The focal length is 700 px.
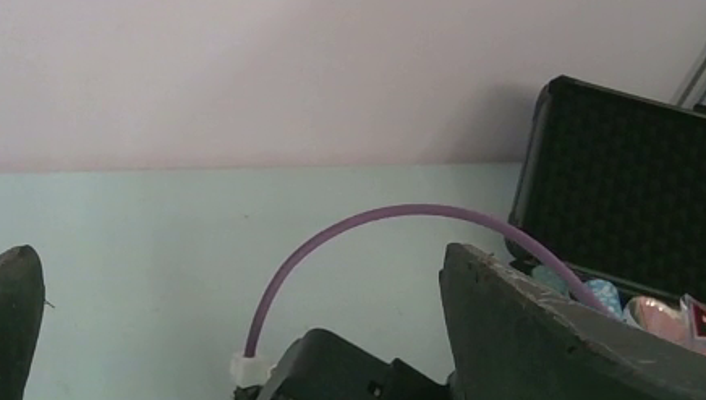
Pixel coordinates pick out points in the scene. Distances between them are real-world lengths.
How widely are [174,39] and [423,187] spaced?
36.7cm

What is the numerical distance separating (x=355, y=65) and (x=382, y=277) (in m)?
0.24

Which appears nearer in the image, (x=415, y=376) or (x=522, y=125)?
(x=415, y=376)

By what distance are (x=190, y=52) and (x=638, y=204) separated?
49.9 centimetres

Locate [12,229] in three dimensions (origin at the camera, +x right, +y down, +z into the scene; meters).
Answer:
(-0.346, 0.030, 0.664)

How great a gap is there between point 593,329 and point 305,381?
240 millimetres

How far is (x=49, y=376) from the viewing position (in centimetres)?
55.8

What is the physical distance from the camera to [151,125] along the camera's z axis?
0.76m

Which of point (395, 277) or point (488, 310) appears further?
point (395, 277)

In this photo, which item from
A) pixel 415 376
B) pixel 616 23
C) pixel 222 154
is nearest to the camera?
pixel 415 376

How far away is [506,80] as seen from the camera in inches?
35.29

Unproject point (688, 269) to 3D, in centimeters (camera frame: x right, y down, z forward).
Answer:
(34.0, 7.1, 77.6)

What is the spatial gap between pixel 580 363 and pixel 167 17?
0.66 metres

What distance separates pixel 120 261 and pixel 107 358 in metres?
0.12

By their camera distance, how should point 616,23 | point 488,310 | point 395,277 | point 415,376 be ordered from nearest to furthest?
point 488,310 < point 415,376 < point 395,277 < point 616,23

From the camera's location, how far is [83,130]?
733mm

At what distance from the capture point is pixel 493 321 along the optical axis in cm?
12.3

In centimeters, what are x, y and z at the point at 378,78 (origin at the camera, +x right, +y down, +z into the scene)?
(2.6, -14.3, 82.6)

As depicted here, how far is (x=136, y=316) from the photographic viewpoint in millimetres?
628

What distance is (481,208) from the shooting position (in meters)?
0.90

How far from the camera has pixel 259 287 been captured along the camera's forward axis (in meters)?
0.70

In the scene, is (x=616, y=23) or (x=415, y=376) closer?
(x=415, y=376)

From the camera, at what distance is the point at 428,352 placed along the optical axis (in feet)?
2.28
